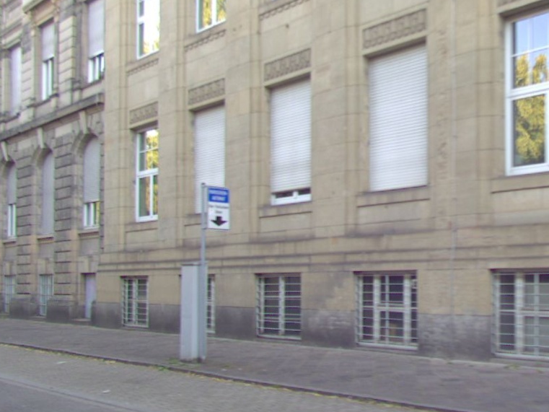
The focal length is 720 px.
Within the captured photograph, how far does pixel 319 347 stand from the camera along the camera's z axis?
14304 millimetres

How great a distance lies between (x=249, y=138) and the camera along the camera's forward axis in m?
17.1

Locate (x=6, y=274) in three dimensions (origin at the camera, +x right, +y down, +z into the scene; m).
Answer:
(-9.96, 2.63, 29.79)

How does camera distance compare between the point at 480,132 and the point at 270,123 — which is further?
the point at 270,123

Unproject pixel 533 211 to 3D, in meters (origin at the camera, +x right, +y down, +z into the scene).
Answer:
(4.05, 0.07, 10.83)

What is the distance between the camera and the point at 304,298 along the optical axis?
48.7ft

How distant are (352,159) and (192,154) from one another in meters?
6.42

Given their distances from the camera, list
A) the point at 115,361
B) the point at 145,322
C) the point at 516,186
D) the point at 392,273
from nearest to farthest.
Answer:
1. the point at 516,186
2. the point at 392,273
3. the point at 115,361
4. the point at 145,322

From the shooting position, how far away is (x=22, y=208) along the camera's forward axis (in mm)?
28570

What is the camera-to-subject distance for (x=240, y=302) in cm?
1671

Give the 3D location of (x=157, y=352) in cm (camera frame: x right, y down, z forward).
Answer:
(-241, 303, 1587)

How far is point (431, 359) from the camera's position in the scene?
11.9 m

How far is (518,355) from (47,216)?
19.9 m

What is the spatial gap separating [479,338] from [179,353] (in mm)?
6803

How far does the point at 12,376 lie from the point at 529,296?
29.7ft

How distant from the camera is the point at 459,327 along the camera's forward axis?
11522mm

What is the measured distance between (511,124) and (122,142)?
13455 millimetres

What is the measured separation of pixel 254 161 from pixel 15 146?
15389mm

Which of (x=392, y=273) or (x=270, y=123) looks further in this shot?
(x=270, y=123)

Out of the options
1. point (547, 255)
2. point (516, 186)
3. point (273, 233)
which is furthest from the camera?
point (273, 233)

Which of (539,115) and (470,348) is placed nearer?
(470,348)

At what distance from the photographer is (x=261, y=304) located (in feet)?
53.7

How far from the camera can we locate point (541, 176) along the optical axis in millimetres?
10750
